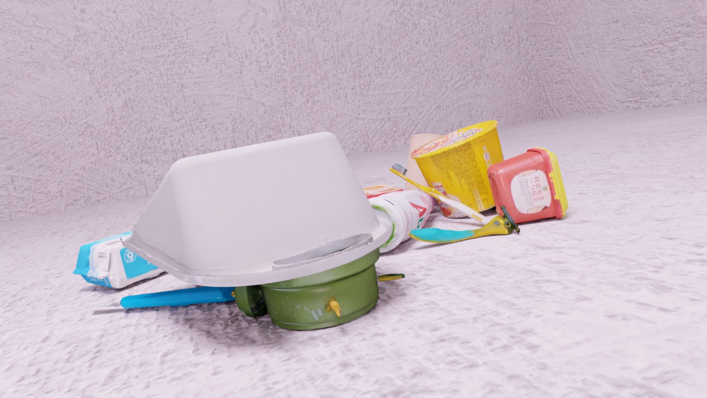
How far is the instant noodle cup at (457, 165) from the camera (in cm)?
76.6
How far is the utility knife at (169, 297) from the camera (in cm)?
55.6
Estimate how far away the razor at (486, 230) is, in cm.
61.6
